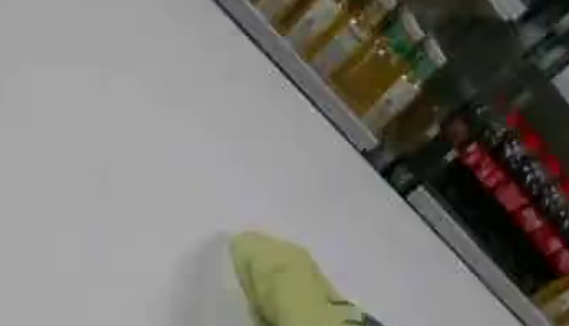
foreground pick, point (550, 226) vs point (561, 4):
point (561, 4)
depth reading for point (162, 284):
21.1 centimeters
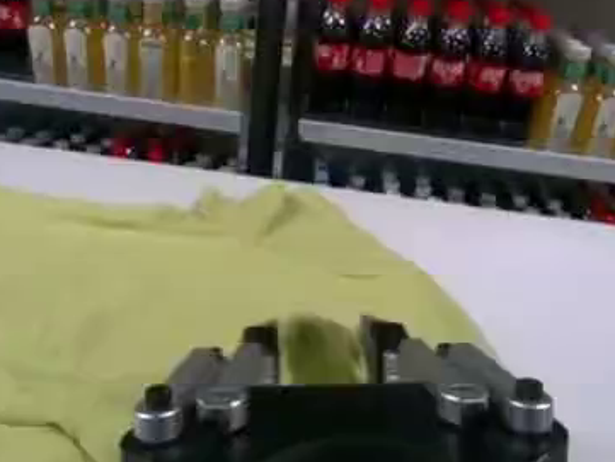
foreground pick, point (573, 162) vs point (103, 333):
point (103, 333)
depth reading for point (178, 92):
108.9 centimeters
